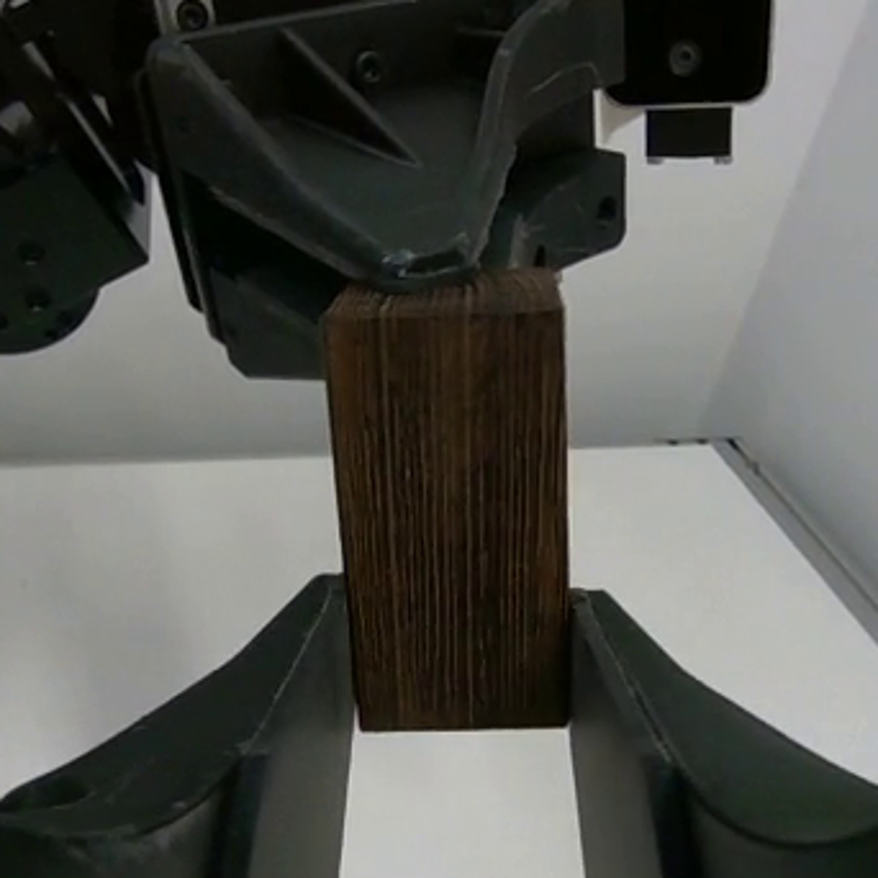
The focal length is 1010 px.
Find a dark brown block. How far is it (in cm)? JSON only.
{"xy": [447, 376], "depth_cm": 12.4}
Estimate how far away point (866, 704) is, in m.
0.625
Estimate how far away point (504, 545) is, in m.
0.131
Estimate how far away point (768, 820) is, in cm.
6.8
